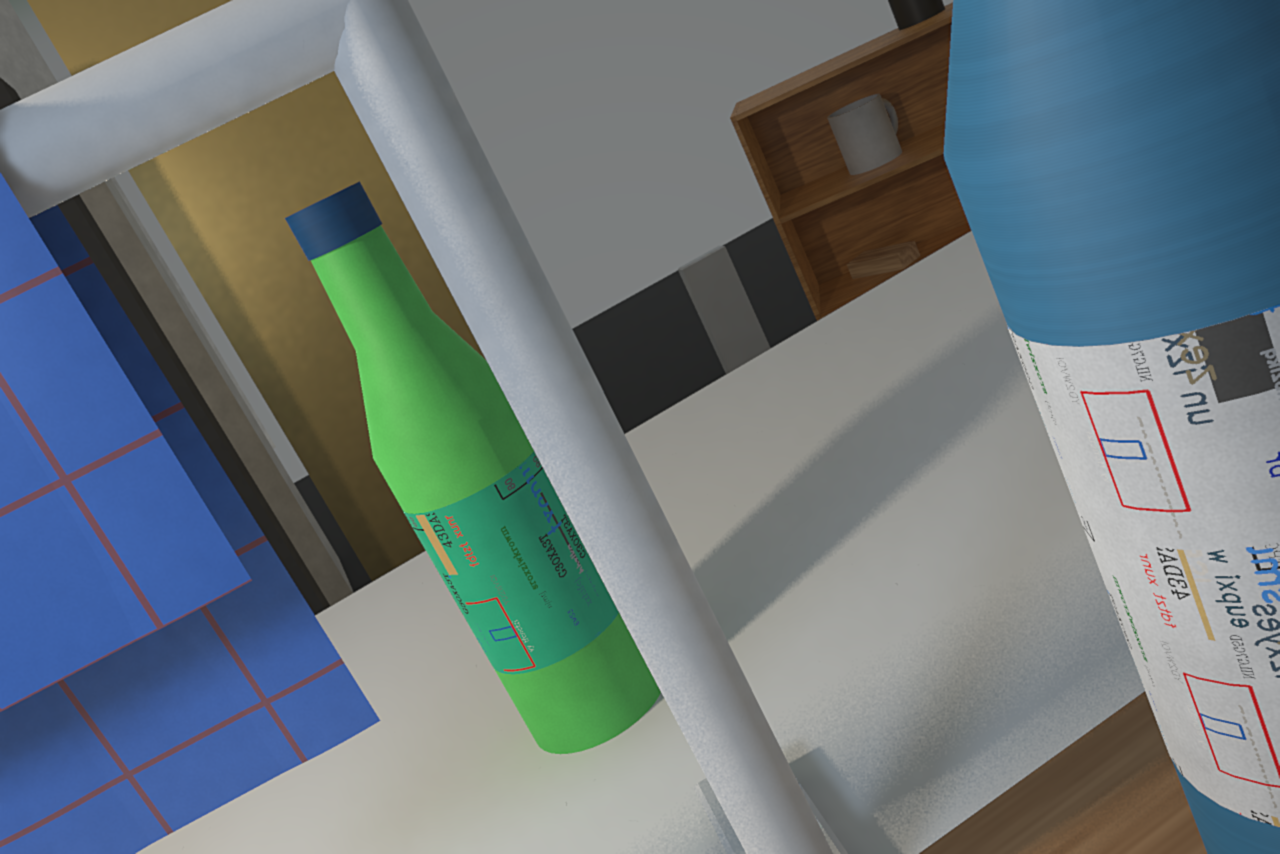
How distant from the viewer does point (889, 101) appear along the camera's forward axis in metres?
1.689

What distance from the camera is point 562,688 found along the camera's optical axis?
0.455 meters

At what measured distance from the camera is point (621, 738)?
1.510 feet

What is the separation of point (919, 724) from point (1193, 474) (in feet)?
0.656

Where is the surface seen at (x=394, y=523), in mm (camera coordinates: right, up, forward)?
(-375, -147, 1797)

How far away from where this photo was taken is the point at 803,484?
1.979 ft

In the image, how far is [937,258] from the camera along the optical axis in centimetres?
86.5

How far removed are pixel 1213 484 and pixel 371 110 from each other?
0.176 metres

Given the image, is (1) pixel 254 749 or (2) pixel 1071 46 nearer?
(2) pixel 1071 46

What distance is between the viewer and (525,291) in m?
0.253

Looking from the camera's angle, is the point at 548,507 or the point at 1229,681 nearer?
the point at 1229,681

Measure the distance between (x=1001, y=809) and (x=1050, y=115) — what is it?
8.44 inches

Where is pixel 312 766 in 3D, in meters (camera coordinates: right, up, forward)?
(-0.156, -0.162, 0.561)

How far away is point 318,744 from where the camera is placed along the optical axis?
11.45 inches

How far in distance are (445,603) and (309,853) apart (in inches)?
8.09

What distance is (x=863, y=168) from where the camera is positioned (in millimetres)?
1622

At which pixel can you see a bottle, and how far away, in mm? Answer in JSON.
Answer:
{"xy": [477, 492], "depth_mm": 430}

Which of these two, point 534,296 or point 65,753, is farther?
point 65,753
